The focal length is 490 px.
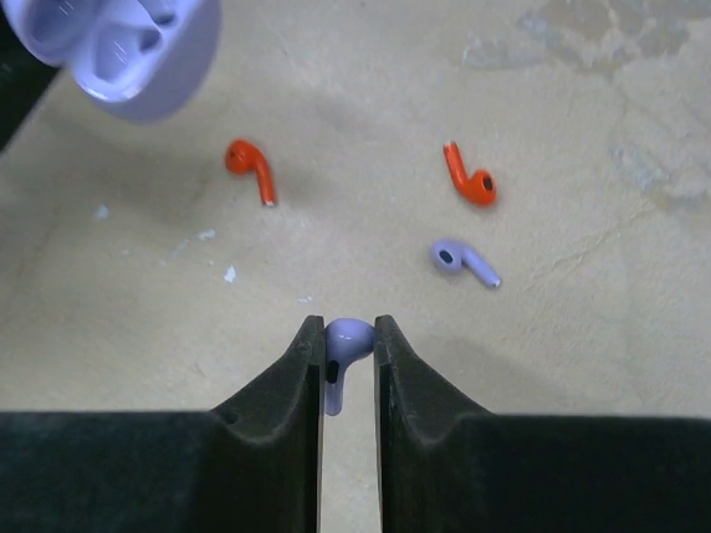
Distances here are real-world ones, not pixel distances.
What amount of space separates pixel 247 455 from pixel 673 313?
21.3 centimetres

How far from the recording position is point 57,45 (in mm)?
121

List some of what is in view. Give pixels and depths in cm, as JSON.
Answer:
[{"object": "case", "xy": [117, 32], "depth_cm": 12.7}, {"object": "lavender earbud", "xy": [344, 349], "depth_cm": 13.6}]

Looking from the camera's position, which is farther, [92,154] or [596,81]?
[92,154]

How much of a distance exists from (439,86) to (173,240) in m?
0.141

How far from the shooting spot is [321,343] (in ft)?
0.390

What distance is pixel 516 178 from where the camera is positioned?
0.211m

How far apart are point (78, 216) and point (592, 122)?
240 millimetres

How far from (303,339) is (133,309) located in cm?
14.6

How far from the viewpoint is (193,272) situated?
0.228 m

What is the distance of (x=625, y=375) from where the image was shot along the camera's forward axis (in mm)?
204

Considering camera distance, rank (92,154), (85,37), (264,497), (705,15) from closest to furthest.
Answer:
(264,497), (85,37), (705,15), (92,154)

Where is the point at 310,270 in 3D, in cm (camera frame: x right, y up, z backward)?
(-2.1, -0.2, -22.1)

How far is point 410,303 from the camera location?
215mm

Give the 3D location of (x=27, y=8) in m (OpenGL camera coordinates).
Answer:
(-0.075, 0.059, -0.111)

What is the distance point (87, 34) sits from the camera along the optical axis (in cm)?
12.5

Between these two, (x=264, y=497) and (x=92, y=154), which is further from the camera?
(x=92, y=154)

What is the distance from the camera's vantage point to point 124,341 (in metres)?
0.231
